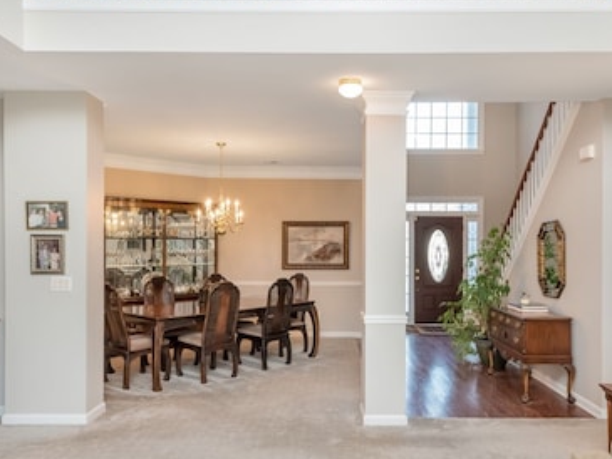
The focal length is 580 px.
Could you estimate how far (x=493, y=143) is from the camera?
354 inches

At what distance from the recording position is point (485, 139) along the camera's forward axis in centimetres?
901

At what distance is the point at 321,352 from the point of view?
7.17 meters

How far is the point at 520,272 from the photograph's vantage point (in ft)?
20.6

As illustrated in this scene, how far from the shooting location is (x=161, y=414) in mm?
4505

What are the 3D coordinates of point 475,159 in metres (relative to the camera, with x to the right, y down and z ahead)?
(2.65, -1.08, 9.03)

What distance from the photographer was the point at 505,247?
20.1 ft

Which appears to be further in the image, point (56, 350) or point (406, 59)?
point (56, 350)

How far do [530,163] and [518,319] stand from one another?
1806 mm

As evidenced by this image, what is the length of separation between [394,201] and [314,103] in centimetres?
106

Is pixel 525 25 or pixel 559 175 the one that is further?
pixel 559 175

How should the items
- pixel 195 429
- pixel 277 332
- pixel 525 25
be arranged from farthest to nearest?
pixel 277 332, pixel 195 429, pixel 525 25

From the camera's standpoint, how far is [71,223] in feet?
14.1

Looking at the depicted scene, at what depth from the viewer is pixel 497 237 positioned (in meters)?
6.12

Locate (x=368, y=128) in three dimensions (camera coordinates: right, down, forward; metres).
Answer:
(0.47, -0.76, 4.35)

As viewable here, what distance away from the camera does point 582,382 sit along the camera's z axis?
15.7 ft

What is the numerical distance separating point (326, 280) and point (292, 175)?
166 cm

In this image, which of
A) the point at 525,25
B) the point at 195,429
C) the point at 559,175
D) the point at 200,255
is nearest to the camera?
the point at 525,25

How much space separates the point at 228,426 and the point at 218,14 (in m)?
2.82

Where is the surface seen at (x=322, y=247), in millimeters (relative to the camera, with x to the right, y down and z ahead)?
(256, 268, 8674)

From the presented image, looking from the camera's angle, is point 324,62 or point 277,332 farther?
point 277,332

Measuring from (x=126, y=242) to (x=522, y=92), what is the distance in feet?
17.3

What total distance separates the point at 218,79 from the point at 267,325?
3.12 m
